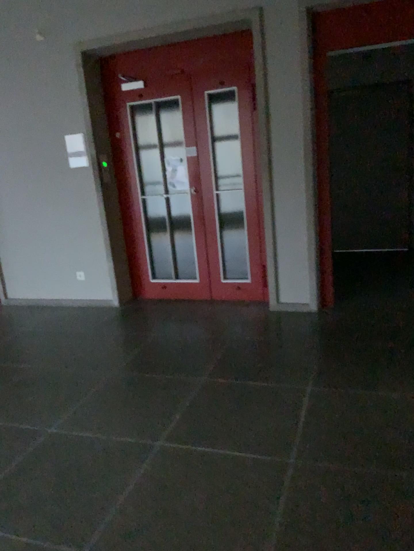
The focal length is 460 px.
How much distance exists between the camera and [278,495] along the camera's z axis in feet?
6.27

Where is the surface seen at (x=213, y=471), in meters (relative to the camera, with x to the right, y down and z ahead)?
(0.03, 0.92, 2.10)

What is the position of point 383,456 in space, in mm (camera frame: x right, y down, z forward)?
(813, 856, 2102)

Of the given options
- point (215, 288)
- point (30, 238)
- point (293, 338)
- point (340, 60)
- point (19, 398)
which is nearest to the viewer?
point (19, 398)

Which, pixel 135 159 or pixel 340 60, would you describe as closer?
pixel 340 60

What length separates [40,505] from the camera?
1.99m

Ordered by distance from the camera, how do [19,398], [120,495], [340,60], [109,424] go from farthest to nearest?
[340,60]
[19,398]
[109,424]
[120,495]

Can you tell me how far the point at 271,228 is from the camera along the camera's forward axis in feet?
13.1

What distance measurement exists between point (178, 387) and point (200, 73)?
274cm

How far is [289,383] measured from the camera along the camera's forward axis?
2.83 meters

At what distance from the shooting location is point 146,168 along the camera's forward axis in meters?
4.53

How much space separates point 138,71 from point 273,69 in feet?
4.43

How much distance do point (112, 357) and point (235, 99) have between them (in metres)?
2.43

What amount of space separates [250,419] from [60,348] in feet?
6.20

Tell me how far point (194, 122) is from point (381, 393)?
9.20ft

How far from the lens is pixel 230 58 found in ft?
12.9

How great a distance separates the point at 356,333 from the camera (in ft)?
11.4

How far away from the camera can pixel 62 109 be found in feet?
14.3

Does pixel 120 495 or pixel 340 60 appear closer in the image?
pixel 120 495

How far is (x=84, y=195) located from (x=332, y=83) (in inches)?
98.8

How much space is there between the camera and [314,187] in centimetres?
379

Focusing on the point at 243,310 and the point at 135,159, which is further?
the point at 135,159

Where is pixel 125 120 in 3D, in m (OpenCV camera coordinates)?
(-0.78, -1.44, 4.45)
